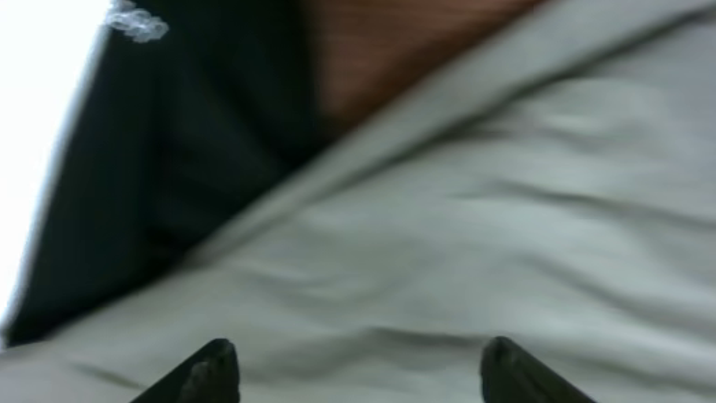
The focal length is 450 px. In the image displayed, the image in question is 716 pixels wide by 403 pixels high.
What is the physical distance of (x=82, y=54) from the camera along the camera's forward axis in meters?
0.195

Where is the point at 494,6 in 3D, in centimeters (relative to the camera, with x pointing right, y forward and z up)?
(6.7, 21.6, 9.5)

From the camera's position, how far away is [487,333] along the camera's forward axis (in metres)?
0.204

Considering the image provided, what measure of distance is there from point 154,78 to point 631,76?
0.212 m

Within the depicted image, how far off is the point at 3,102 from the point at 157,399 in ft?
0.647

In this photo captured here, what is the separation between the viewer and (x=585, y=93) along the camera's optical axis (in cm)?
19.4

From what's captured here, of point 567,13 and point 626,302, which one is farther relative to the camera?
point 626,302

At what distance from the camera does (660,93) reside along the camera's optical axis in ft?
0.653

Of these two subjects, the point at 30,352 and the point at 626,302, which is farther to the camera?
the point at 626,302

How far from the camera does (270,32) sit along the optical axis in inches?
7.86

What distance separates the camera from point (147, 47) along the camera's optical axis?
195mm

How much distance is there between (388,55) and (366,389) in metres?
0.161

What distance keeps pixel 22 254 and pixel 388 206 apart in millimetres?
167

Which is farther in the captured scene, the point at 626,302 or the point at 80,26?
the point at 626,302

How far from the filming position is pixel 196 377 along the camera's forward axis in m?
0.073

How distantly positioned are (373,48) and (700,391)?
250 millimetres

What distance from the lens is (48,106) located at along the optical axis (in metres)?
0.197

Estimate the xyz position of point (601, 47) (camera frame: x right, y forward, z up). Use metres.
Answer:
(0.110, 0.199, 0.070)

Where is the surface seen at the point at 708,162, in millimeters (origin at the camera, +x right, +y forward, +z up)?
(167, 209, 19)

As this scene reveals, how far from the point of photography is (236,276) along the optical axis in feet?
0.626

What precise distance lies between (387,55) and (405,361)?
145 mm
